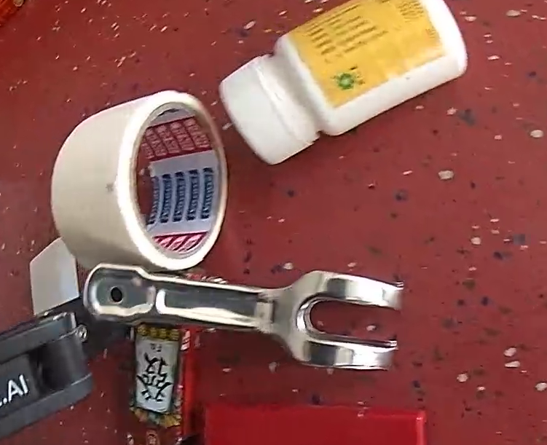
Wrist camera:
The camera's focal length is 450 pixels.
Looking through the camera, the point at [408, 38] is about 10 centimeters away.
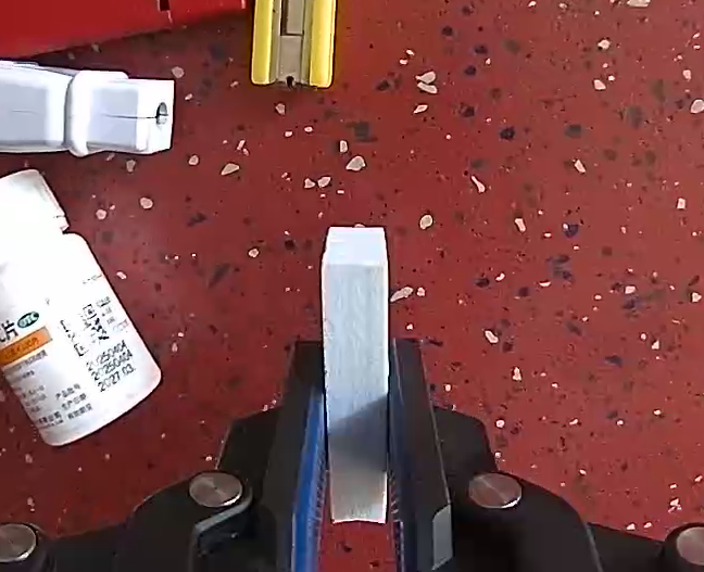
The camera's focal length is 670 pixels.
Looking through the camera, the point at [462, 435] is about 10 centimeters away.
